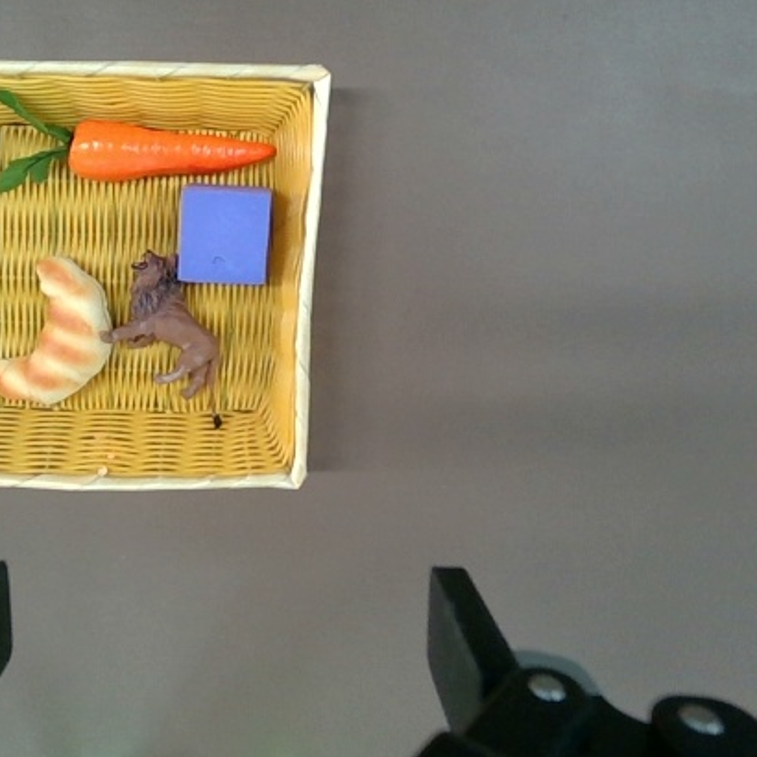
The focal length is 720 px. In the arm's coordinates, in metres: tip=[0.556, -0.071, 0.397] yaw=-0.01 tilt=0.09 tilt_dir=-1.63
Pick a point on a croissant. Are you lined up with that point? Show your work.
Croissant: at (71, 355)
Spot straight below the gripper: (257, 295)
Gap right in the image ~ -0.136 m
Gap up in the image ~ -0.038 m
Image right, in the arm's axes = (cos(yaw), sin(yaw)) = (cos(-0.01), sin(-0.01)) = (1.000, -0.010)
Image up, in the arm's axes = (-sin(yaw), cos(yaw)) = (0.010, 1.000)
Move = gap right * image right + gap up * image up = -0.136 * (1.000, -0.010) + (-0.038) * (0.010, 1.000) = (-0.136, -0.037) m
Goal = tip + move = (0.556, -0.071) + (-0.136, -0.037) = (0.420, -0.108) m
Distance to move = sqrt((-0.136)**2 + (-0.037)**2) = 0.141 m
Lined up (within 0.02 m)? 0.141 >= 0.02, so no
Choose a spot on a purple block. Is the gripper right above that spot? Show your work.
Purple block: at (222, 218)
Spot straight below the gripper: (257, 295)
Gap right in the image ~ -0.022 m
Gap up in the image ~ 0.061 m
Image right, in the arm's axes = (cos(yaw), sin(yaw)) = (cos(-0.01), sin(-0.01)) = (1.000, -0.010)
Image up, in the arm's axes = (-sin(yaw), cos(yaw)) = (0.010, 1.000)
Move = gap right * image right + gap up * image up = -0.022 * (1.000, -0.010) + 0.061 * (0.010, 1.000) = (-0.021, 0.061) m
Goal = tip + move = (0.556, -0.071) + (-0.021, 0.061) = (0.535, -0.010) m
Distance to move = sqrt((-0.021)**2 + 0.061**2) = 0.065 m
Lined up (within 0.02 m)? 0.065 >= 0.02, so no
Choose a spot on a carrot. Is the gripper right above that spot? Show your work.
Carrot: at (111, 152)
Spot straight below the gripper: (257, 295)
Gap right in the image ~ -0.098 m
Gap up in the image ~ 0.106 m
Image right, in the arm's axes = (cos(yaw), sin(yaw)) = (cos(-0.01), sin(-0.01)) = (1.000, -0.010)
Image up, in the arm's axes = (-sin(yaw), cos(yaw)) = (0.010, 1.000)
Move = gap right * image right + gap up * image up = -0.098 * (1.000, -0.010) + 0.106 * (0.010, 1.000) = (-0.097, 0.107) m
Goal = tip + move = (0.556, -0.071) + (-0.097, 0.107) = (0.459, 0.036) m
Distance to move = sqrt((-0.097)**2 + 0.107**2) = 0.144 m
Lined up (within 0.02 m)? 0.144 >= 0.02, so no
